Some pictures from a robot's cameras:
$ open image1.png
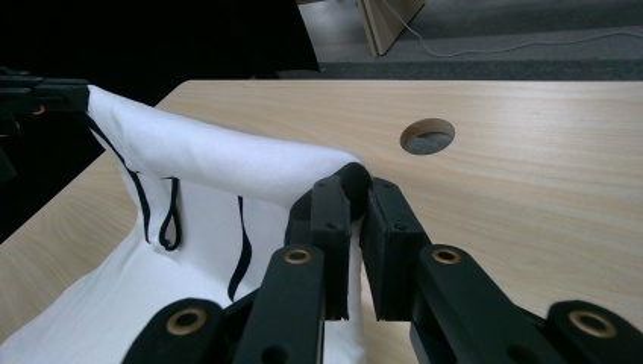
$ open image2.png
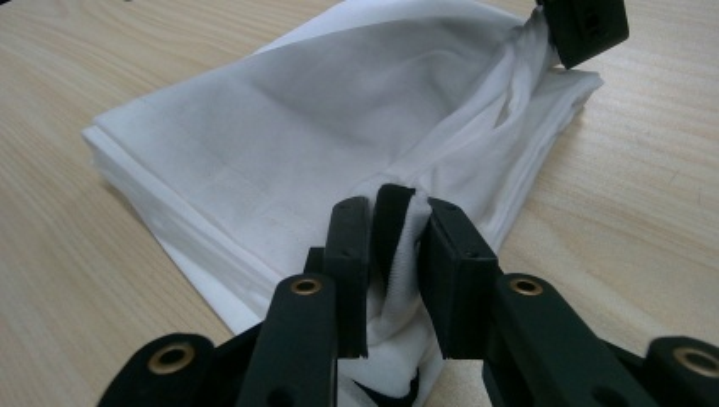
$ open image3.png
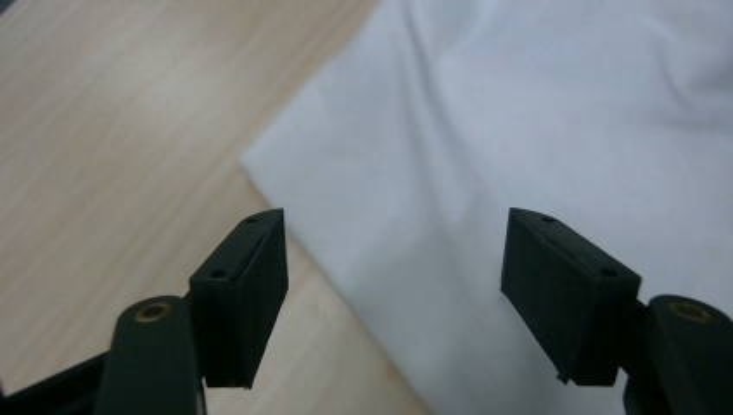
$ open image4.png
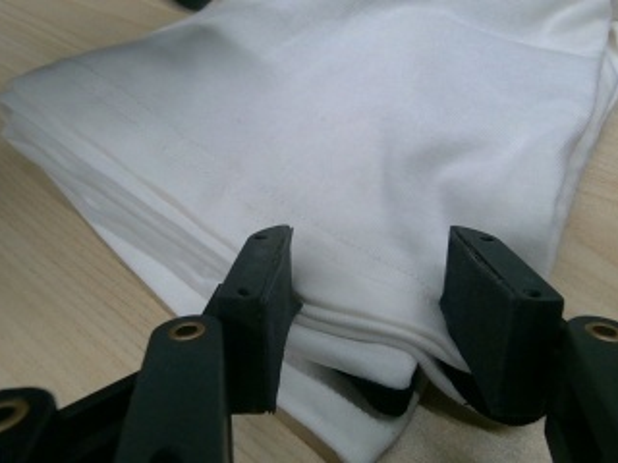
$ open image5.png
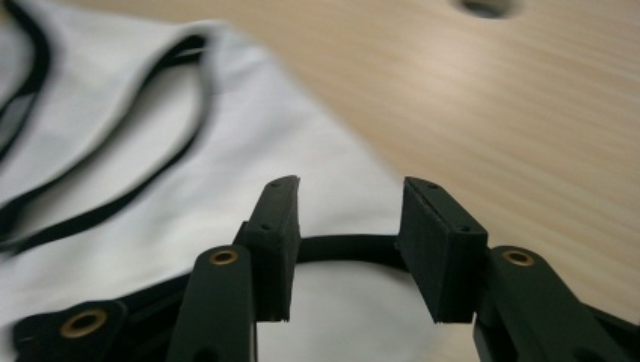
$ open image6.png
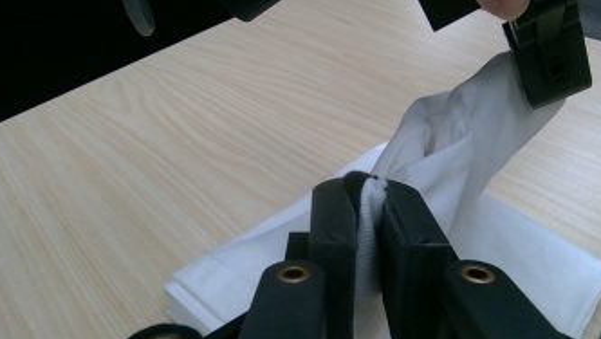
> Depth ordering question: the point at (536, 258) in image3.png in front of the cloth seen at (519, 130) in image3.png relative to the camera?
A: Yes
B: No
A
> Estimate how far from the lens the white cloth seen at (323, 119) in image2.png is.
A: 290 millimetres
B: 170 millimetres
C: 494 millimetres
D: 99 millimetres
B
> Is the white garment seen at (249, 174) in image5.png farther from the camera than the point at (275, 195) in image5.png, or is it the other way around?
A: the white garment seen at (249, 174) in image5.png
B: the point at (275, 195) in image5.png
A
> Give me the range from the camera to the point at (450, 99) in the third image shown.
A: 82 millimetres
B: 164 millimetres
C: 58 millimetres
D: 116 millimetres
B
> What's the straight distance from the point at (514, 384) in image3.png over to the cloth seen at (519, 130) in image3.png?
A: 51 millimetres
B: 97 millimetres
B
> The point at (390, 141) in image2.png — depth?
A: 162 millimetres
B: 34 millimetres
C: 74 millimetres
A
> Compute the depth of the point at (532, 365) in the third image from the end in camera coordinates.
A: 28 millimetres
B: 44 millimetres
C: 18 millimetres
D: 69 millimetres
D
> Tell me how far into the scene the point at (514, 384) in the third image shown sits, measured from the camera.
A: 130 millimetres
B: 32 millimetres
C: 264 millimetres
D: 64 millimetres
A
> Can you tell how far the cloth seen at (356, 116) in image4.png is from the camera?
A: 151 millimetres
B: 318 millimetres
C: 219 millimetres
A
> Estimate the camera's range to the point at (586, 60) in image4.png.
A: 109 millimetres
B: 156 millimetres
B
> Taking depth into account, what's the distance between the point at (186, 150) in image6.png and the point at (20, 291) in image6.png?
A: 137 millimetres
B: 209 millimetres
A
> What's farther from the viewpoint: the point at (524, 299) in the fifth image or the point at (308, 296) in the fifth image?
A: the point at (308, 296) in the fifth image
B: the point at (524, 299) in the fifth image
A
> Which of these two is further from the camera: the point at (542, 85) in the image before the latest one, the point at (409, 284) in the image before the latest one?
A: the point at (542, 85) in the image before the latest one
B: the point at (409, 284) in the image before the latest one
A
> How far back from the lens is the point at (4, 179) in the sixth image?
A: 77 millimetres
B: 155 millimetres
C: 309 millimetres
C
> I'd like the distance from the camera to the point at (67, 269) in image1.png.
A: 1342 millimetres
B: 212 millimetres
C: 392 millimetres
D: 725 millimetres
C
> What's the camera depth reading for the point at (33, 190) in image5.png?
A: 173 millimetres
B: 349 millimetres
A
